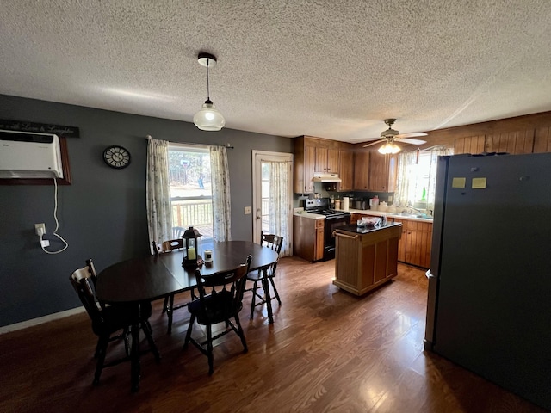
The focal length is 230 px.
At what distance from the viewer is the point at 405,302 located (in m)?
3.01

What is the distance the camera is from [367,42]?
1.49m

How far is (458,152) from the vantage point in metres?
3.89

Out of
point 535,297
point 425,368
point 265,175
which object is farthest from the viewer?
point 265,175

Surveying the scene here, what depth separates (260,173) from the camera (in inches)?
169

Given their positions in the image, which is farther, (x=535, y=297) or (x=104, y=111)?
(x=104, y=111)

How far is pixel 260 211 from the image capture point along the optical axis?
4375 millimetres

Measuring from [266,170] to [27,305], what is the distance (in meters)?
3.66

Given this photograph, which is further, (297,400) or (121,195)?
(121,195)

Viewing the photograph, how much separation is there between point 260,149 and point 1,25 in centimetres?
322

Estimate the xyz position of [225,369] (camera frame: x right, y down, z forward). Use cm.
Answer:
(-43, 139, 197)

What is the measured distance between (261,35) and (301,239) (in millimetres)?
3789

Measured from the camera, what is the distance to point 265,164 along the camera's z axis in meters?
4.42

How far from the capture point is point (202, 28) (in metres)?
1.36

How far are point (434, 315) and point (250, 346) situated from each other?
1756 millimetres

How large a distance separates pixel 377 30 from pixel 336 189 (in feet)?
13.2

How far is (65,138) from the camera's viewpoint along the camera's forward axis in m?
2.66

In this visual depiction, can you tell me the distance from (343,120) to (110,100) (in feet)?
9.67

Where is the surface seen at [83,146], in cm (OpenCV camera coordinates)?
(-230, -71, 276)

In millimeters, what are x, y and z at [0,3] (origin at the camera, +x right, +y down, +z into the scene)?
(-1380, -1022, 1161)

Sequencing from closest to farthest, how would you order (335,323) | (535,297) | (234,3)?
1. (234,3)
2. (535,297)
3. (335,323)

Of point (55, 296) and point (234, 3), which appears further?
point (55, 296)

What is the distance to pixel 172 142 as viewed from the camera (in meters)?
3.33
